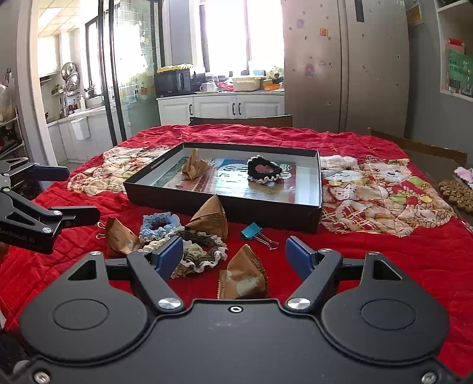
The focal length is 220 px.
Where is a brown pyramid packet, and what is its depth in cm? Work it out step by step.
Position in the image: (194, 168)
Edges: (188, 158), (201, 175)
Apparent size = √((201 - 188)² + (175 - 158)²) = 21 px
Real size ≈ 4.2 cm
Distance = focal length · real size / apparent size = 220 · 4.2 / 21 = 44.0 cm
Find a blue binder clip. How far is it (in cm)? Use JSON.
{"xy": [254, 232], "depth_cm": 28.0}
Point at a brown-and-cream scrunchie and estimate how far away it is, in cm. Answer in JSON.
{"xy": [201, 248], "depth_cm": 25.0}
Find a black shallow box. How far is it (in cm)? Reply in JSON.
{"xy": [225, 207], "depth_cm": 30.0}
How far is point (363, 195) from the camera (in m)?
0.341
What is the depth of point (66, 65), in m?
2.563
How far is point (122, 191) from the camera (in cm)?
39.9
